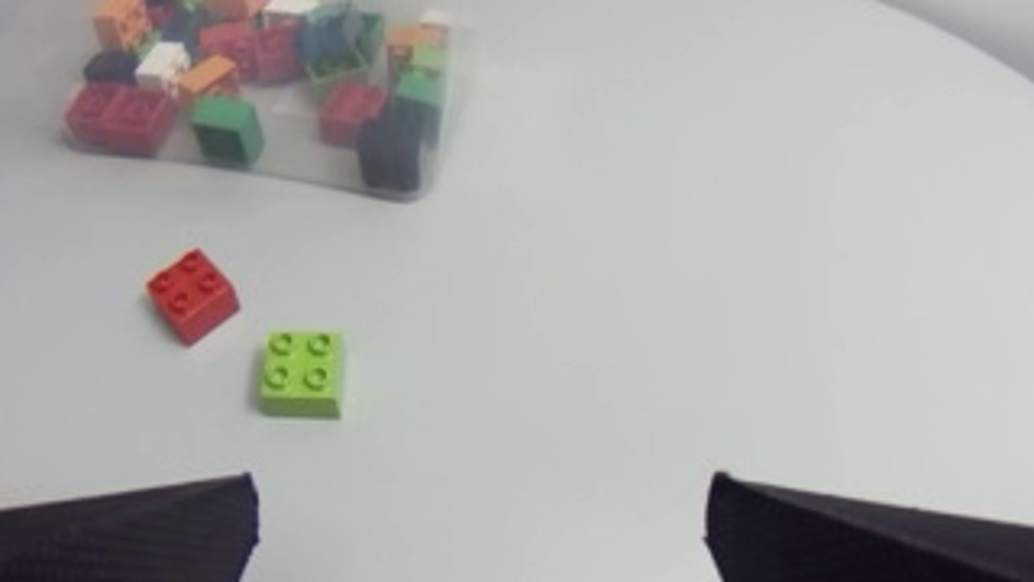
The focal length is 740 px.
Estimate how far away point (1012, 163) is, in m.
0.450
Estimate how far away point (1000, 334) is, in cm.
35.2
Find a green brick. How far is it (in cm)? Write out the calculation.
Pixel: (308, 354)
Opposite edges: (299, 413), (304, 333)
Apparent size = sqrt((304 - 299)^2 + (413 - 333)^2) = 80 px
True size ≈ 3.4 cm
Depth = focal length * true size / apparent size = 740 * 3.4 / 80 = 31.4 cm
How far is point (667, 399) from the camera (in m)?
0.318
